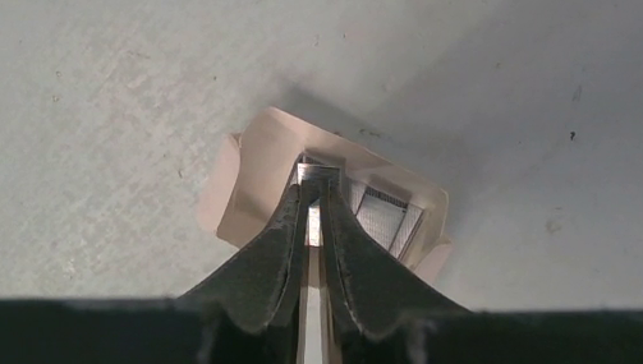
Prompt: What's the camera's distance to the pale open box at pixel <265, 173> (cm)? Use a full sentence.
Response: The estimated depth of the pale open box at pixel <265, 173> from the camera is 15.6 cm.

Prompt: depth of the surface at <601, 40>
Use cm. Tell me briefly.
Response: The depth of the surface at <601, 40> is 12.9 cm.

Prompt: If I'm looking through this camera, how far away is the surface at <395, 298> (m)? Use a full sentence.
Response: The z-distance from the camera to the surface at <395, 298> is 0.078 m.

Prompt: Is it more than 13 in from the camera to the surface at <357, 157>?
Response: No.

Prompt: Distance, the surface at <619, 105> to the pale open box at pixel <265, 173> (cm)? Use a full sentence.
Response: The actual distance between the surface at <619, 105> and the pale open box at pixel <265, 173> is close to 9.3 cm.

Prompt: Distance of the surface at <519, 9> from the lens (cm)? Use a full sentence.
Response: The surface at <519, 9> appears at a camera distance of 13.0 cm.

